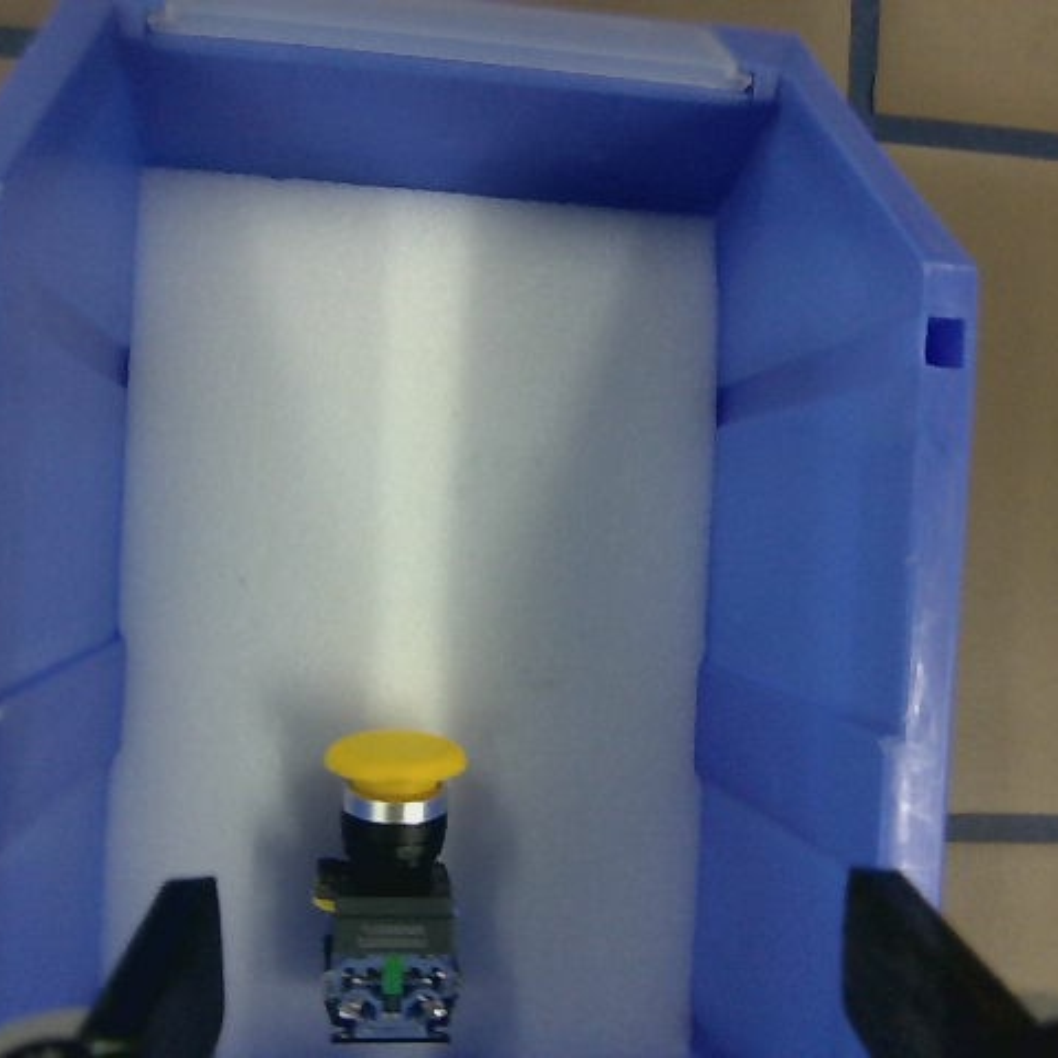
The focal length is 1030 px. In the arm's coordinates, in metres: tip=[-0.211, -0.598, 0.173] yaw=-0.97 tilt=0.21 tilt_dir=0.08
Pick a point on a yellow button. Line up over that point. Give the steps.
Yellow button: pixel (391, 765)
Spot straight below the gripper: (453, 772)
Gap right in the picture ≈ -0.016 m
Gap up in the picture ≈ 0.003 m
Picture right, in the arm's axes = (cos(yaw), sin(yaw)) = (cos(-0.97), sin(-0.97)) = (0.565, -0.825)
Picture up, in the arm's axes = (-sin(yaw), cos(yaw)) = (0.825, 0.565)
Move = gap right · picture right + gap up · picture up = -0.016 · (0.565, -0.825) + 0.003 · (0.825, 0.565) = (-0.007, 0.015) m
New position = tip + move = (-0.211, -0.598) + (-0.007, 0.015) = (-0.218, -0.583) m
Distance to move = √((-0.007)² + 0.015²) = 0.017 m
Lined up before the move (within 0.02 m)? 0.017 < 0.02, so yes
